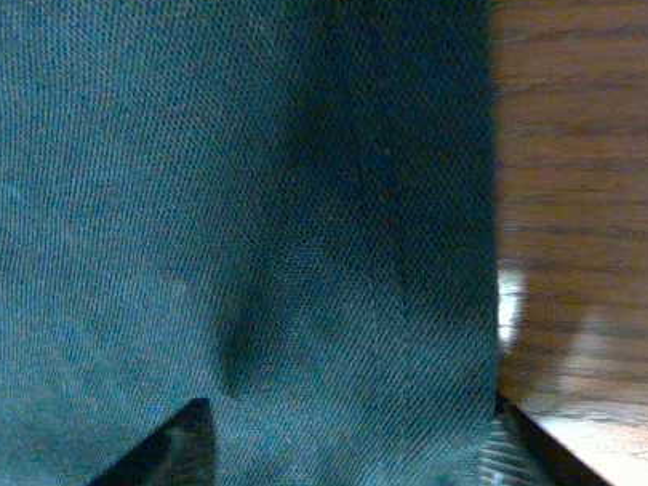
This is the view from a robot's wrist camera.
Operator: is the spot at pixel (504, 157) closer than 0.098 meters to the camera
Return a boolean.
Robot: true
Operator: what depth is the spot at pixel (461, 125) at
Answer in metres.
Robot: approximately 0.071 meters
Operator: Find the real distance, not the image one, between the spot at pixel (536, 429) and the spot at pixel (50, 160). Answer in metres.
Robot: approximately 0.091 meters
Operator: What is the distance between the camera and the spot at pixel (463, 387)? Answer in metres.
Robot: approximately 0.086 meters
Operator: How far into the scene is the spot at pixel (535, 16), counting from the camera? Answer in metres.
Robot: approximately 0.063 meters
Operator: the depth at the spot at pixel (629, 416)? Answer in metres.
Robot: approximately 0.085 meters
